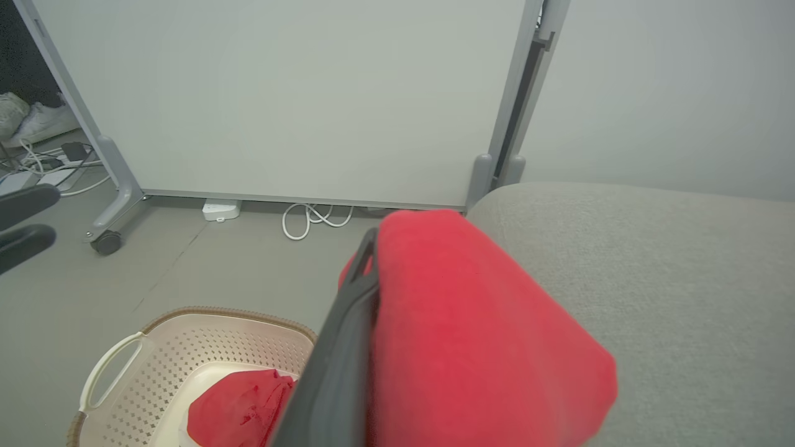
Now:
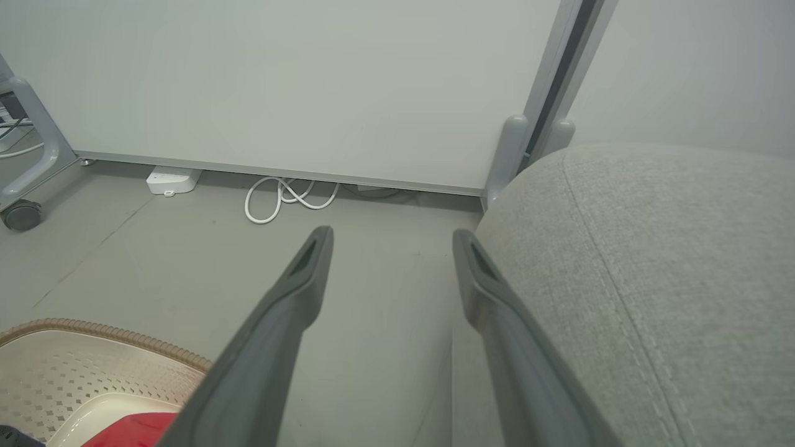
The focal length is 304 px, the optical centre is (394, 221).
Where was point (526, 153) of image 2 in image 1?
[495, 176]
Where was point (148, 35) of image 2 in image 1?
[216, 107]
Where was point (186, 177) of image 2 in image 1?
[234, 207]
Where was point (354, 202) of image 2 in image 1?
[366, 220]
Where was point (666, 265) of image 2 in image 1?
[529, 246]
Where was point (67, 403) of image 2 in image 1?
[184, 369]
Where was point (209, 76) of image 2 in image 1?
[260, 134]
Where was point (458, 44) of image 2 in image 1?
[439, 109]
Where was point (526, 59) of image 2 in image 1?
[487, 117]
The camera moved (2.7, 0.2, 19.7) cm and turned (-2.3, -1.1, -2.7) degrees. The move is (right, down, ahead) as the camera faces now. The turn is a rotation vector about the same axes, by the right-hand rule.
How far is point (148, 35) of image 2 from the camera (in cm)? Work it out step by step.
Same point in image 1: (216, 107)
Lens distortion: too large to triangulate
Depth ≈ 47.5 cm
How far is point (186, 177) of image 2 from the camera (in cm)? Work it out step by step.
Same point in image 1: (234, 207)
Lens distortion: small
With the camera's turn undone = (234, 207) rotated by (2.3, 1.1, 2.7) degrees = (242, 188)
Parallax in x = 242 - 186 = 56 px
Pixels from centre = 242 - 394 = -152 px
Depth = (focal length · move right - pixels from centre · move ahead) / parallax = (304 · 2.7 - (-152) · 19.7) / 56 = (820.8 - (-2994.4)) / 56 = 3815.2 / 56 = 68.1 cm
